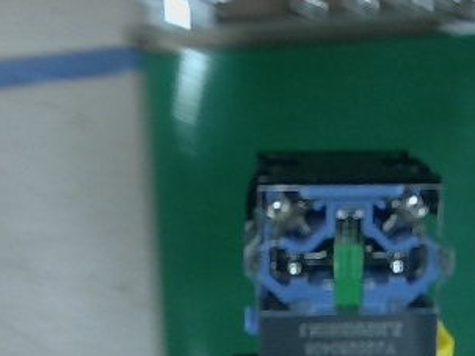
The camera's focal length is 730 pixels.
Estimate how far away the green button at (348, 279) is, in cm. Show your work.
Real span ~ 1.3 cm
Edge pixels: (348, 242), (348, 308)
Span in pixels = 308 - 242 = 66 px
Distance from the camera = focal length * real span / span in pixels = 730 * 1.3 / 66 = 14.4 cm
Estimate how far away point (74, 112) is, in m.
0.249
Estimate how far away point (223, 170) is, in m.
0.221
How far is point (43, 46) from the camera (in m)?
0.241
